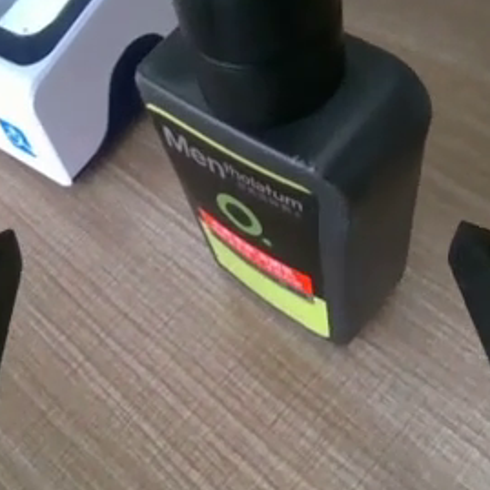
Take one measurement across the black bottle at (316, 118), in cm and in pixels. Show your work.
True span ≈ 6.5 cm
Edge pixels: (181, 178), (414, 75)
Apparent span = √((414 − 181)² + (178 − 75)²) = 255 px
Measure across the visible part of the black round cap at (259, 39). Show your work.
True span ≈ 3.0 cm
Edge pixels: (186, 39), (341, 39)
Apparent span = 341 − 186 = 155 px
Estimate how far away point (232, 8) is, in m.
0.103
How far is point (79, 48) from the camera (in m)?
0.220
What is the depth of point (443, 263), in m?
0.207
